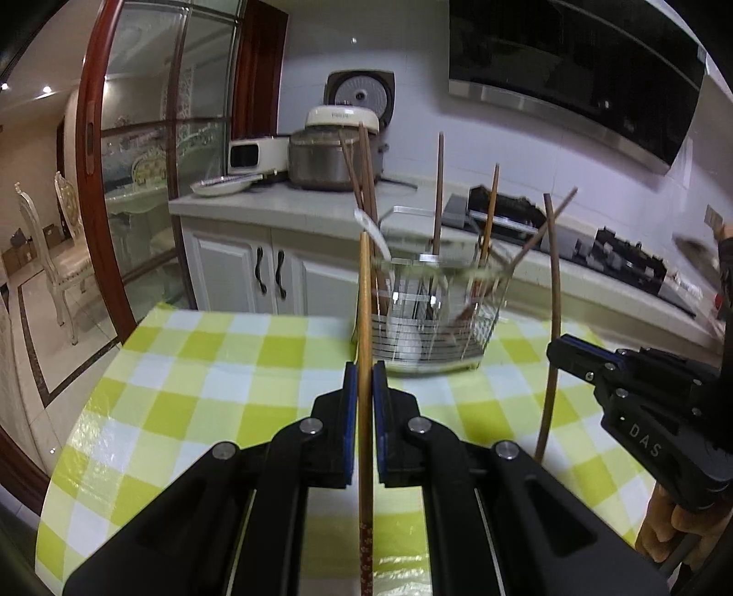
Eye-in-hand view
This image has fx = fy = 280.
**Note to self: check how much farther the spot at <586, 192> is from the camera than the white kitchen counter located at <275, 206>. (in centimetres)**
The spot at <586, 192> is farther by 16.9 centimeters.

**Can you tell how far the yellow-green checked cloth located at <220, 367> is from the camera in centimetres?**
I'd estimate 30.3 centimeters.

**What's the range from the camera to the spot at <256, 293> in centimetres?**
74.0 centimeters.

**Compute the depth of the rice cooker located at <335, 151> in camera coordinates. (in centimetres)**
Estimated at 67.6 centimeters.

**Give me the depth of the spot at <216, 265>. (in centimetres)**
Somewhere near 74.8 centimeters.

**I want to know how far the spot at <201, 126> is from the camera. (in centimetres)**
Roughly 81.4 centimeters from the viewpoint.

